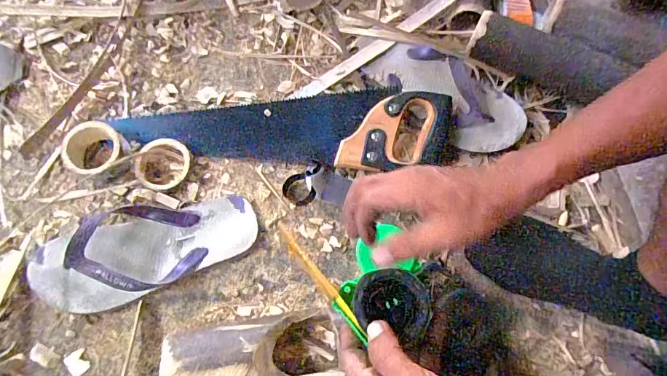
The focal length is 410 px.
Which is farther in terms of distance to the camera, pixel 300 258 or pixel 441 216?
pixel 300 258

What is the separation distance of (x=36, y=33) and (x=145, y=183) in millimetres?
288

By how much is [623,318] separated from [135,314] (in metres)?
0.554

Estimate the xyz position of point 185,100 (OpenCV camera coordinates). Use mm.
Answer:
(-203, -119, 557)

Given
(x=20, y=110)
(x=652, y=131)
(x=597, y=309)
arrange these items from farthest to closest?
(x=20, y=110)
(x=597, y=309)
(x=652, y=131)

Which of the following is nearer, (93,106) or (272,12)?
(93,106)

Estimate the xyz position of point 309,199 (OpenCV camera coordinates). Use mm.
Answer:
(-30, 14, 520)

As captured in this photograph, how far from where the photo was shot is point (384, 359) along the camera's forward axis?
307 mm

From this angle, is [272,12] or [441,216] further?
[272,12]

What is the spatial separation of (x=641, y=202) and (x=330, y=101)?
41.2 centimetres

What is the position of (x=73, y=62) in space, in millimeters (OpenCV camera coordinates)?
(-359, -174, 563)

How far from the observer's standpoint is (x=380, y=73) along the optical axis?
572 millimetres

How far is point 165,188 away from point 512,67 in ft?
1.573

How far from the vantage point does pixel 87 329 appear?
1.487ft

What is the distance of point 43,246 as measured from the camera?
18.45 inches

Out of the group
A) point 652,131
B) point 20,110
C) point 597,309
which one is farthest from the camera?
point 20,110

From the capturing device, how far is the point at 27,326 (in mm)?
448

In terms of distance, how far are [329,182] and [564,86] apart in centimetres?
34.3

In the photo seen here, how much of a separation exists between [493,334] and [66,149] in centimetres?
55.0

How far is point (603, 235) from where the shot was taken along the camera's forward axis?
520 millimetres

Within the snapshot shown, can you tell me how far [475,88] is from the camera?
553mm

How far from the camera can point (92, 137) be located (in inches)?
20.99

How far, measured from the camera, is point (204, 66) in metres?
0.579
